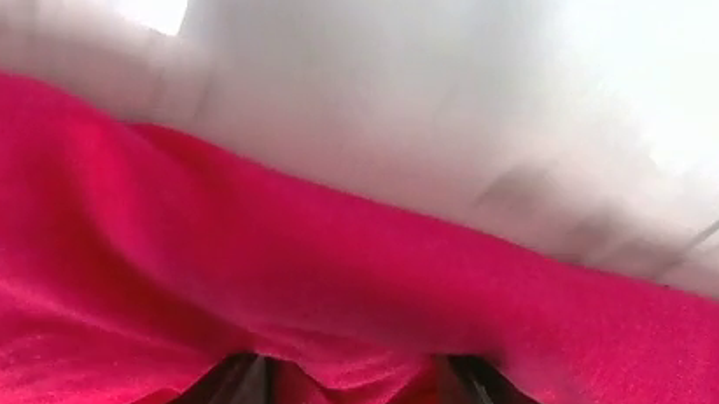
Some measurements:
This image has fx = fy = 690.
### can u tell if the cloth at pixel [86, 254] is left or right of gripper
Left

